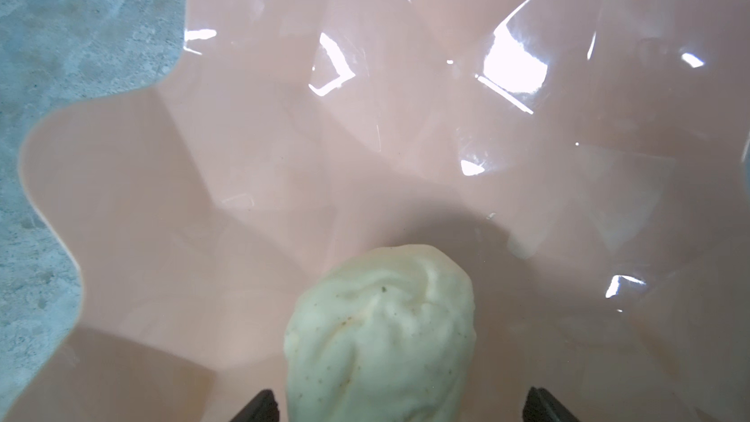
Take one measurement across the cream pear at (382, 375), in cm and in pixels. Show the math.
Actual size ≈ 5.0 cm
Endpoints: (287, 375), (466, 375)
Size in the image = 466 - 287 = 179 px
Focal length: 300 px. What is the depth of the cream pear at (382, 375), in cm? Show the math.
Distance = focal length * actual size / size in the image = 300 * 5.0 / 179 = 8.4 cm
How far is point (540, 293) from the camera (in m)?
0.132
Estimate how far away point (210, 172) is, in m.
0.135
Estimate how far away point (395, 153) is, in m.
0.151
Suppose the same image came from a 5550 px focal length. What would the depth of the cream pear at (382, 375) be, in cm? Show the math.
Distance = focal length * actual size / size in the image = 5550 * 5.0 / 179 = 155.0 cm
